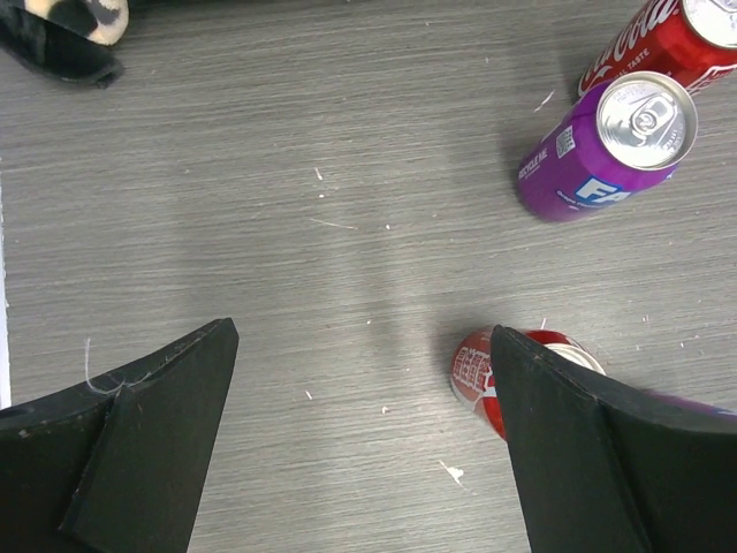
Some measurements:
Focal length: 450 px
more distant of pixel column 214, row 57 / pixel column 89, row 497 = Pixel column 214, row 57
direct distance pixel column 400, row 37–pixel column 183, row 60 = 17.2 cm
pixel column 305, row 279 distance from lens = 33.8 cm
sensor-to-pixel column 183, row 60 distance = 35.1 cm
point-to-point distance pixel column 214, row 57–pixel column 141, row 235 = 15.2 cm
